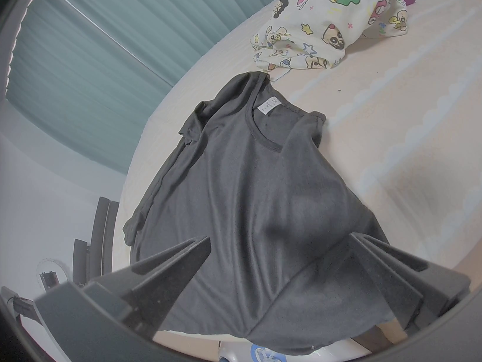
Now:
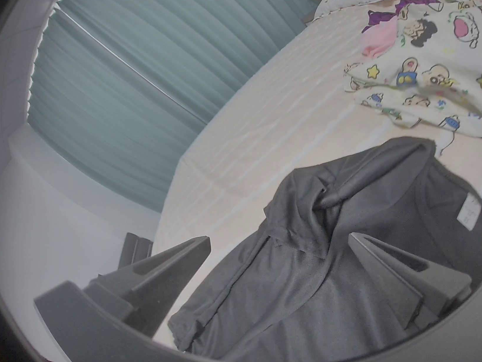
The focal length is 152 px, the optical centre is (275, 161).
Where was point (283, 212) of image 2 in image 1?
[190, 123]
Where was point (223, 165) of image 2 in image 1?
[176, 113]
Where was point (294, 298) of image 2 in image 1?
[185, 167]
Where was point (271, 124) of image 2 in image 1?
[209, 80]
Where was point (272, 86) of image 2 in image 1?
[223, 53]
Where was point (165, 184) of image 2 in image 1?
[135, 148]
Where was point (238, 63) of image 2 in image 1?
[207, 31]
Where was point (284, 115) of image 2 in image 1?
[218, 73]
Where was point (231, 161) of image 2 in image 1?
[181, 109]
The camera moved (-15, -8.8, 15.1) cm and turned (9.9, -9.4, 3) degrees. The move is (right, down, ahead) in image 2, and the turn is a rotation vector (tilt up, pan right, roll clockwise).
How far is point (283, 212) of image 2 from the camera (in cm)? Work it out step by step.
Same point in image 1: (190, 123)
Lens distortion: too large to triangulate
Depth by eye ≈ 18.9 cm
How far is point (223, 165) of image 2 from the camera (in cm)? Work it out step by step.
Same point in image 1: (176, 113)
Lens distortion: too large to triangulate
Depth by eye ≈ 46.7 cm
